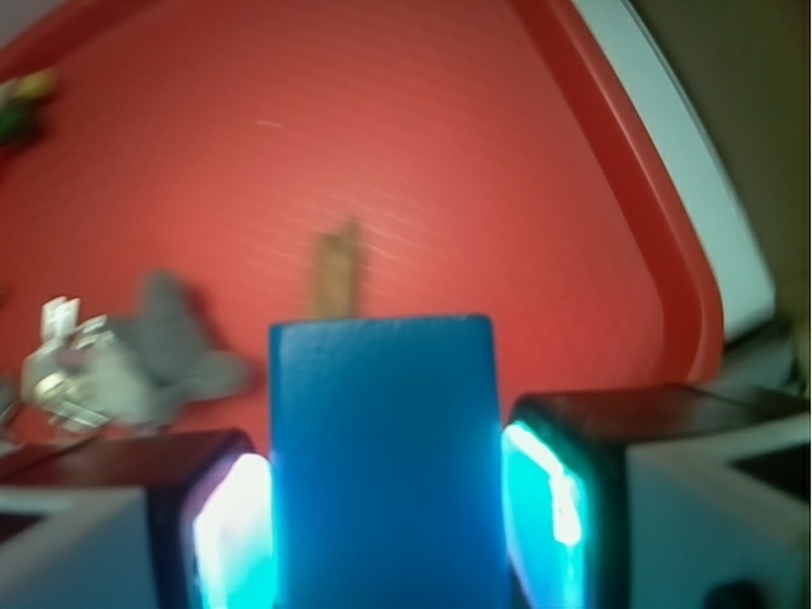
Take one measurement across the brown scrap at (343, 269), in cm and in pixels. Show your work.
Real size ≈ 2.4 cm
Opposite edges: (311, 268), (364, 271)
Size in the image = √((364 − 311)² + (271 − 268)²) = 53 px
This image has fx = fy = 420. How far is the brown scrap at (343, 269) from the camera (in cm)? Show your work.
Depth = focal length × real size / size in the image = 420 × 2.4 / 53 = 19.0 cm
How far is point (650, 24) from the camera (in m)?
0.182
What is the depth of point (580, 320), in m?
0.181
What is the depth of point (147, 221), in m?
0.187
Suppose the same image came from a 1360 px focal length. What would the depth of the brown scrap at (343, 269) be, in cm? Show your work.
Depth = focal length × real size / size in the image = 1360 × 2.4 / 53 = 61.6 cm
